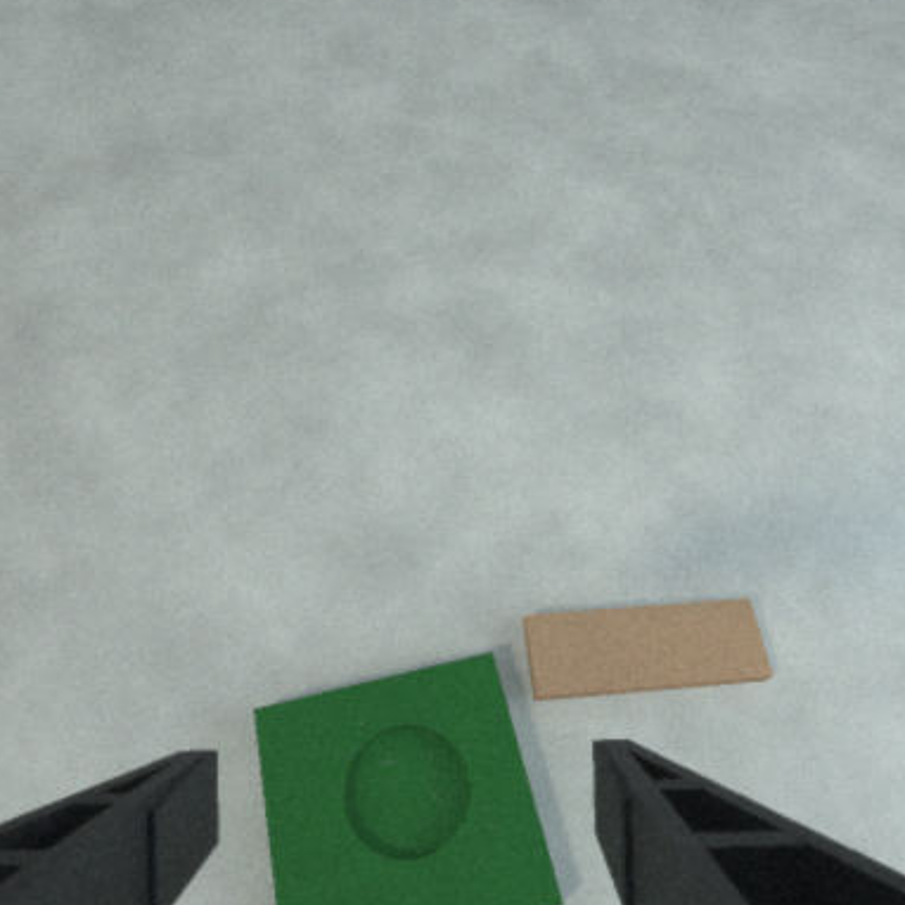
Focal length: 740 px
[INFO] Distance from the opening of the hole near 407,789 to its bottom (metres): 0.005
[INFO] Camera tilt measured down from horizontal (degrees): 57
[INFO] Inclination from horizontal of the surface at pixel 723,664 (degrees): 0
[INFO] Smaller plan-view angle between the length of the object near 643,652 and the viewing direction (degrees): 82
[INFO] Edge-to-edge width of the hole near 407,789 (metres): 0.046
